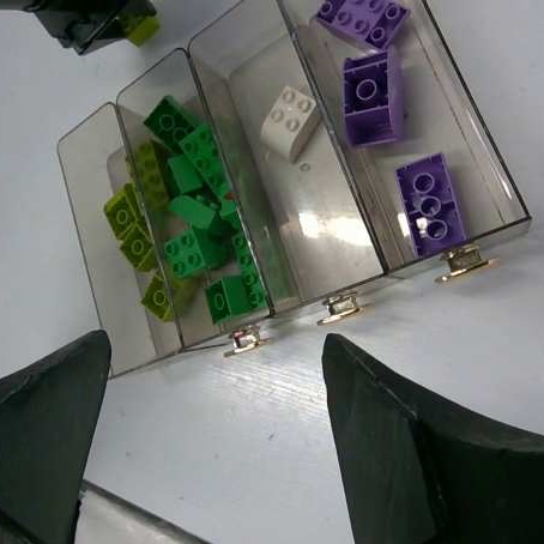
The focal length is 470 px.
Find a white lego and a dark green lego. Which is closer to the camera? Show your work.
White lego: at (291, 120), depth: about 35.5 cm
Dark green lego: at (169, 120), depth: about 41.4 cm
Compare the depths: 35.5 < 41.4
Closer to the camera: white lego
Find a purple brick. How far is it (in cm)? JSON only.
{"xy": [430, 206], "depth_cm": 31.3}
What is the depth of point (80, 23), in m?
0.376
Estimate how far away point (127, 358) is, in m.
0.448
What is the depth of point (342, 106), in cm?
34.5
